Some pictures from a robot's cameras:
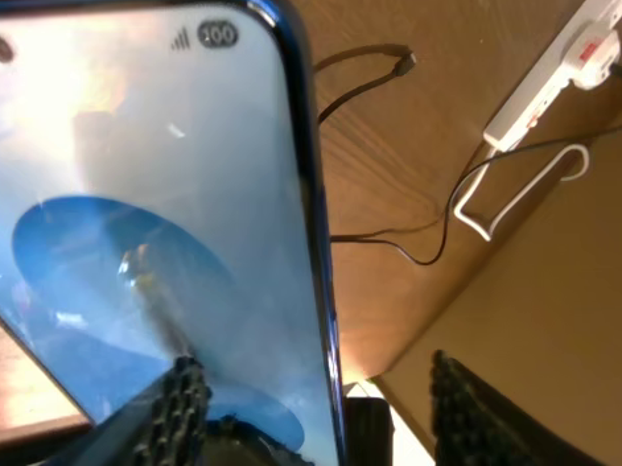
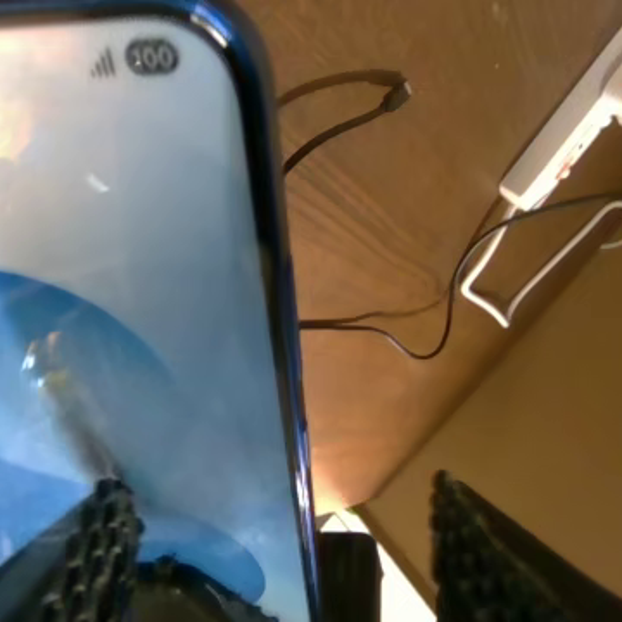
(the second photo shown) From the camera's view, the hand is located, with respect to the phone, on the right.
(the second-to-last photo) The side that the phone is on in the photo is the left.
